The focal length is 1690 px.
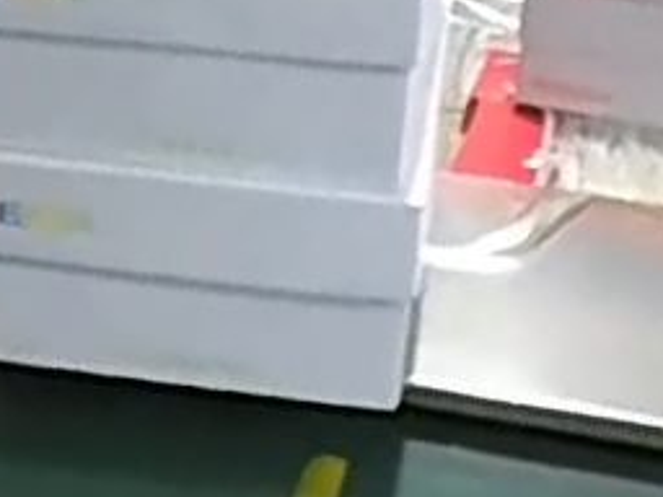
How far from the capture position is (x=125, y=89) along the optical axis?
2.533 feet

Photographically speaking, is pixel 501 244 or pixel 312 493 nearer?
pixel 312 493

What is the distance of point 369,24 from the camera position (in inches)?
29.44

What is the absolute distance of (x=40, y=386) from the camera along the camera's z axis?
85.5 centimetres

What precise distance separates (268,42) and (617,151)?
79.1 centimetres

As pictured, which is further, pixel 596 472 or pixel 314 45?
pixel 596 472

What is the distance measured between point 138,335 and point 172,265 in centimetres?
4.3

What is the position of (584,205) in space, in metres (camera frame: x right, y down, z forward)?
(0.154, -0.026, 1.044)

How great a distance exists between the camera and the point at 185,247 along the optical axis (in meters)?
0.81

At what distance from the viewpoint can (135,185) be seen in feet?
2.61

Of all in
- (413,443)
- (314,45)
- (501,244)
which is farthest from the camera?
(501,244)

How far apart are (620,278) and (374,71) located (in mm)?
302

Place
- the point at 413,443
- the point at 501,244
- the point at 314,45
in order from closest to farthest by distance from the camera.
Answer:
the point at 314,45, the point at 413,443, the point at 501,244

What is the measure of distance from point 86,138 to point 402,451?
0.717 feet

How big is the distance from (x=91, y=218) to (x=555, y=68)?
2.716 feet

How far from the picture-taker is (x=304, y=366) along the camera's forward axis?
83.0cm

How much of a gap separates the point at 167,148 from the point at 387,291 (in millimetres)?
124

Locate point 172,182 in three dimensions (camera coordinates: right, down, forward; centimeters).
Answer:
(-7.5, -3.1, 79.1)

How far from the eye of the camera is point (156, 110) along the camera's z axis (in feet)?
2.54

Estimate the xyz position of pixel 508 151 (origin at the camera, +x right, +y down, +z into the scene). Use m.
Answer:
(0.160, -0.088, 1.545)

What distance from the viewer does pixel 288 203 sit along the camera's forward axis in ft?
2.61

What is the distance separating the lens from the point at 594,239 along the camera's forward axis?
3.325 ft

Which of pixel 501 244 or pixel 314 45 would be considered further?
pixel 501 244
